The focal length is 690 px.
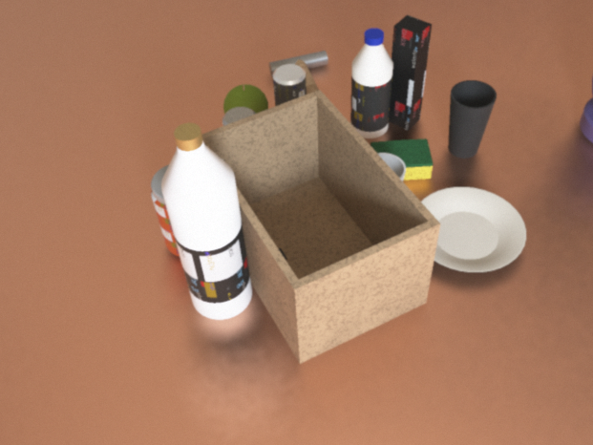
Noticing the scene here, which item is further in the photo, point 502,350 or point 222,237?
point 502,350

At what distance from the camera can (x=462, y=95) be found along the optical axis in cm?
112.2

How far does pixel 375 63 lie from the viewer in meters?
1.089

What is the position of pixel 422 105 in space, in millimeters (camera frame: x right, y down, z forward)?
(225, -209, 1246)

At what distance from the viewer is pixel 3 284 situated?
3.349ft

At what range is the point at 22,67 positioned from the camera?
1377 mm

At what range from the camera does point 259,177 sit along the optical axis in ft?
3.504

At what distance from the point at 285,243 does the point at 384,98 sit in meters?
0.297

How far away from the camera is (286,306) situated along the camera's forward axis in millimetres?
853

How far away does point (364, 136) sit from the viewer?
3.916 ft

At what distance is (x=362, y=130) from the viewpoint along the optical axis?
118.6 centimetres

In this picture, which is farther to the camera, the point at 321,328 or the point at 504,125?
the point at 504,125

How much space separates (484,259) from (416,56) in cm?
33.3

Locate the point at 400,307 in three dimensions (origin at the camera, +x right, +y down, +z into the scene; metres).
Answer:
(0.142, 0.117, 0.944)

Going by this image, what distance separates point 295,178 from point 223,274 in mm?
276

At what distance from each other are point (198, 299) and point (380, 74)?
0.458 metres
